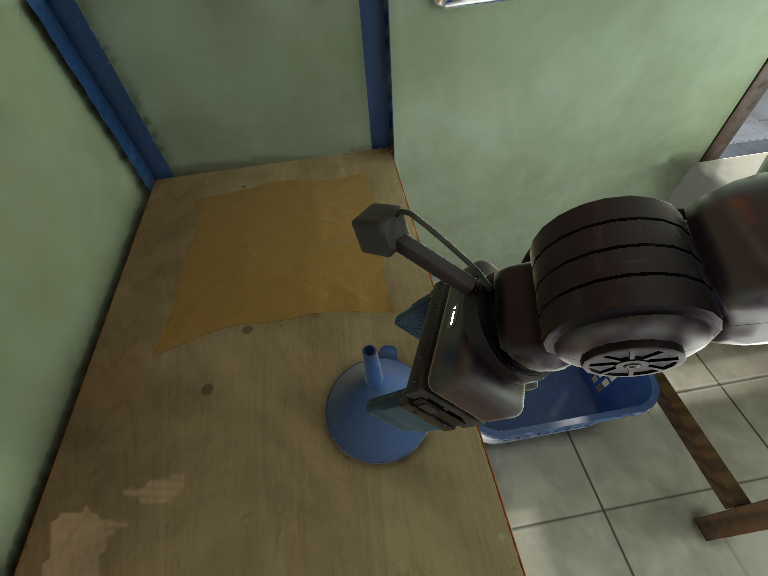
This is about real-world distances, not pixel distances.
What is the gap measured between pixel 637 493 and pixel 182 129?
5.073ft

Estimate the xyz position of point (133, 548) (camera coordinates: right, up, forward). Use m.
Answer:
(-0.227, -0.236, 0.348)

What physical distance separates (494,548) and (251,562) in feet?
0.698

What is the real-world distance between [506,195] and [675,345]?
858mm

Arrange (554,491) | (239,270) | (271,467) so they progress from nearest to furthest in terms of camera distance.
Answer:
(271,467) < (239,270) < (554,491)

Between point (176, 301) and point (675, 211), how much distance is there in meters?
0.547

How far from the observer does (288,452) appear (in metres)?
0.394

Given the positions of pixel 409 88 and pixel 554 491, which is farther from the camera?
pixel 554 491

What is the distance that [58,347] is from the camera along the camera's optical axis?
17.65 inches

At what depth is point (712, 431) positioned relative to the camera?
1279mm

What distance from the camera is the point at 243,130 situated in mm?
725

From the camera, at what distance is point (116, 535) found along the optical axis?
35.6 cm

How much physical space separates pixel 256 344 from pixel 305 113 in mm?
465

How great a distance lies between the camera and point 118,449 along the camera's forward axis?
40.5 centimetres

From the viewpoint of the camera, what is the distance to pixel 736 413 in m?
1.311

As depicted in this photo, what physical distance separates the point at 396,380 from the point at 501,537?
0.534 ft

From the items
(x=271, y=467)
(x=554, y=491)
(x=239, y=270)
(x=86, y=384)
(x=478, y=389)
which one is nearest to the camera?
(x=478, y=389)

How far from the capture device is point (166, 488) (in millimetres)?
379

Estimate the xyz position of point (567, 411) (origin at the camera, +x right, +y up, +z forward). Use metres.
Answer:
(0.641, -0.432, 1.343)

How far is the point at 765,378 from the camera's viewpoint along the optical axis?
138.2cm

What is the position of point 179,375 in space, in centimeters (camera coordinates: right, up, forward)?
(-24.3, -10.4, 45.6)

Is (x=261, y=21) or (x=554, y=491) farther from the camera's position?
(x=554, y=491)

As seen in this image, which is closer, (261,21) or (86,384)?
(86,384)
